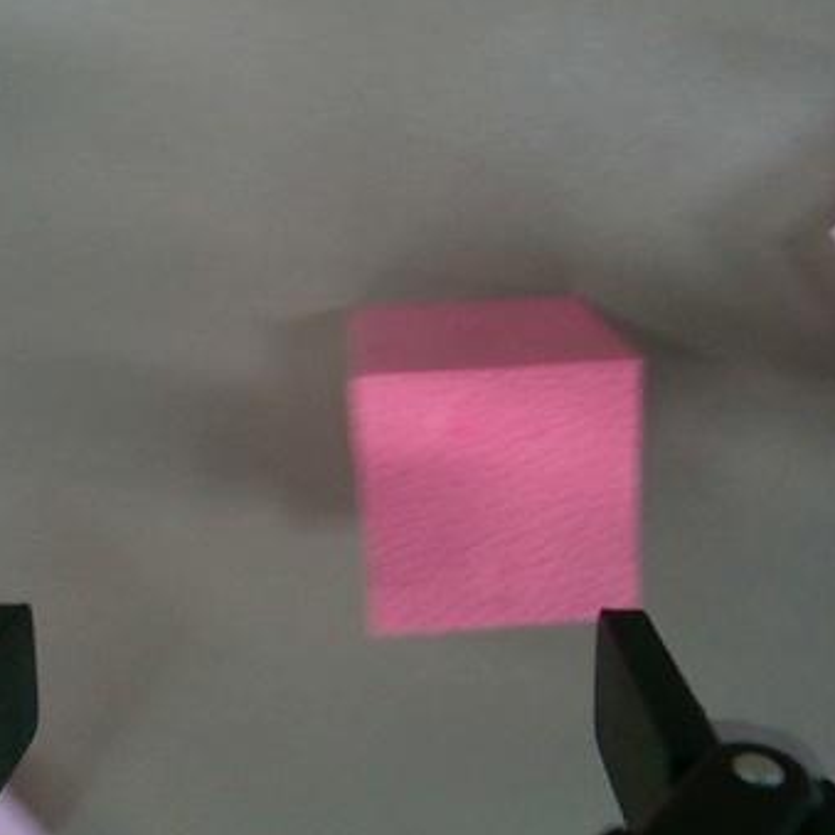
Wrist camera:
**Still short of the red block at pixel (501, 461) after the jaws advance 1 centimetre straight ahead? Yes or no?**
yes

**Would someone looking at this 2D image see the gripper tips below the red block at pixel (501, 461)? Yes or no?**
yes

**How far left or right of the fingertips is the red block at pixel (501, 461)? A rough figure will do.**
0.04 metres right

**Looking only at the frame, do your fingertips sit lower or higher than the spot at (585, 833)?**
higher

